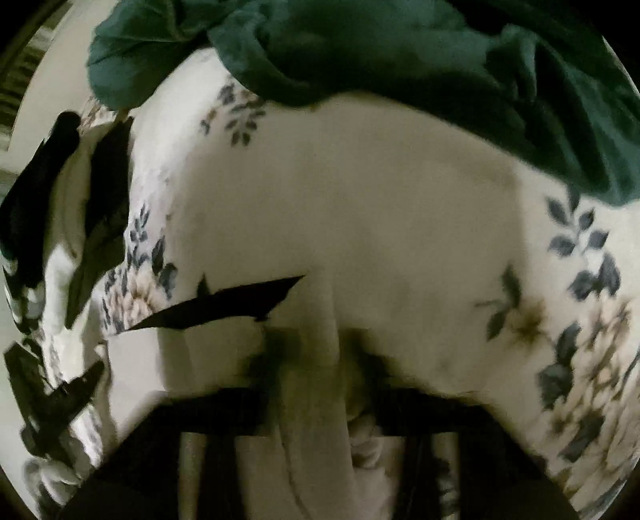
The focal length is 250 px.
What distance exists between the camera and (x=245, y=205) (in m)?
0.167

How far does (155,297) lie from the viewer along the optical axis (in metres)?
0.193

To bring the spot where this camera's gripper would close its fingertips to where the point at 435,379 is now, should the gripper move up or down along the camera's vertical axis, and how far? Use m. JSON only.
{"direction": "down", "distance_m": 0.031}

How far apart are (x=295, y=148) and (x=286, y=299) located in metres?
0.105

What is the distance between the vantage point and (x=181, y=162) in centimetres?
19.1

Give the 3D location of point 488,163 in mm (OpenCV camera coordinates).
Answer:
(116, -74, 125)

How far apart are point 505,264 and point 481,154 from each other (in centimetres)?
7.5

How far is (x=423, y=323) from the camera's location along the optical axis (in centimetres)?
13.7

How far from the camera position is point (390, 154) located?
0.143 m

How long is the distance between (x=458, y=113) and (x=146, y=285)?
303mm

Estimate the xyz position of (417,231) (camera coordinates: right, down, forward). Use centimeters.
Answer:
(6.0, -2.4, 13.8)

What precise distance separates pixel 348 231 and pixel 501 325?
117 mm

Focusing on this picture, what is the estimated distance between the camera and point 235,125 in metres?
0.174

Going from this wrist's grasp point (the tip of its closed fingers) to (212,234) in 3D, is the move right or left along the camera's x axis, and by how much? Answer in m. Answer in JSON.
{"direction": "left", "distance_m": 0.081}

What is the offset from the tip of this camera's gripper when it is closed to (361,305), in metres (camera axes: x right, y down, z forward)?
(0.026, -0.016, 0.017)

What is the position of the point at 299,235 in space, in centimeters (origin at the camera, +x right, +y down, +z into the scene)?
(-1.1, -2.3, 15.6)

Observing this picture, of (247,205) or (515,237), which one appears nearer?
(515,237)

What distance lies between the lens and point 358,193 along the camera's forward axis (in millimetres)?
147

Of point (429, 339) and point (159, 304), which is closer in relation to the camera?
point (429, 339)

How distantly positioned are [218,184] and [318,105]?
10.0 centimetres

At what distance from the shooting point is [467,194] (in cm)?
13.0

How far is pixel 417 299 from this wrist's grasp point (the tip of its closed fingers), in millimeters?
63

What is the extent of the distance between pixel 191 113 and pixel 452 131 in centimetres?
24.3

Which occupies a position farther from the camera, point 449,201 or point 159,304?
point 159,304

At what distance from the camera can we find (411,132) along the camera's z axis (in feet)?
0.457
